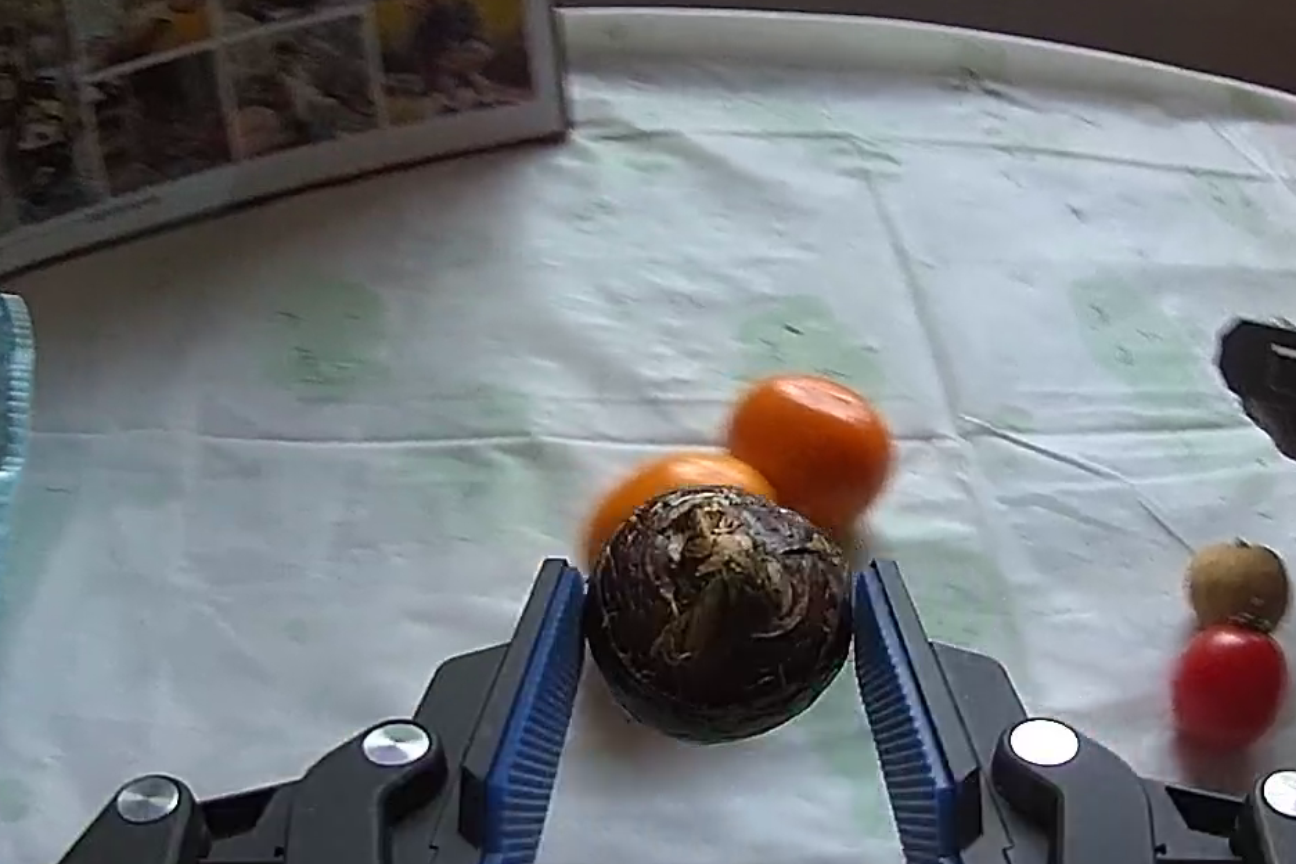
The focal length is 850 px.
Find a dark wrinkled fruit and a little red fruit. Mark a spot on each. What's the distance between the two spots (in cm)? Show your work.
Dark wrinkled fruit: at (717, 616), depth ≈ 11.1 cm
Little red fruit: at (1233, 673), depth ≈ 15.0 cm
Gap in the image plane ≈ 11.6 cm
Depth gap = 15.0 - 11.1 = 3.9 cm
Distance = √(gap in the image plane² + depth gap²) = √(11.6² + 3.9²) = 12.2 cm
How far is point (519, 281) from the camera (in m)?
0.281
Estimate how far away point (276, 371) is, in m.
0.243
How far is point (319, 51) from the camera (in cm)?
30.9
